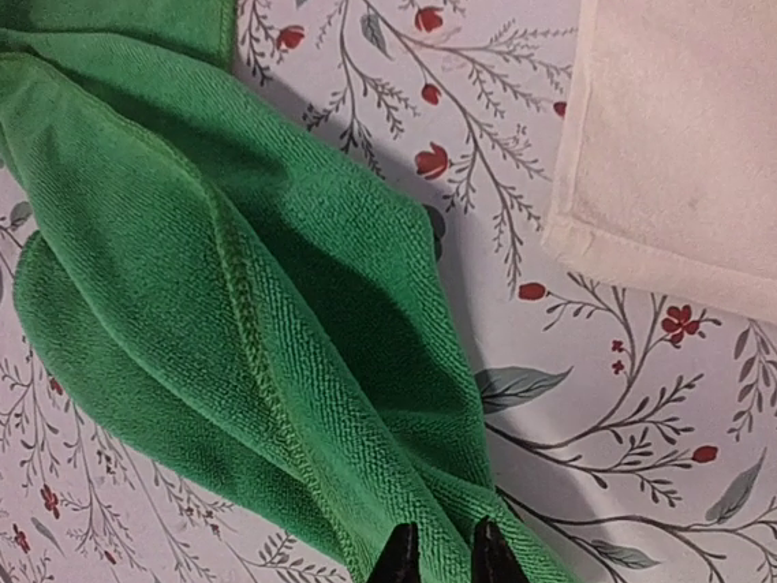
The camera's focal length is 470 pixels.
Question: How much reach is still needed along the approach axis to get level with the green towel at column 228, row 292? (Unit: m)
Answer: 0.05 metres forward.

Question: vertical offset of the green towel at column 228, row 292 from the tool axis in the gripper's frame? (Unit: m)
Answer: It's 0.04 metres up.

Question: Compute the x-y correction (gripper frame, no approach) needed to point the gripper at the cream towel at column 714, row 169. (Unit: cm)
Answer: Shift 9 centimetres to the right and 7 centimetres up.

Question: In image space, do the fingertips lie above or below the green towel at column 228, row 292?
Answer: The fingertips appear below the green towel at column 228, row 292 in the image.

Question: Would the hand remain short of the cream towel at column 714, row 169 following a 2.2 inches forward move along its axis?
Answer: Yep.

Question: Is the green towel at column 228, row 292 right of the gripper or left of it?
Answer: It's left for the green towel at column 228, row 292.

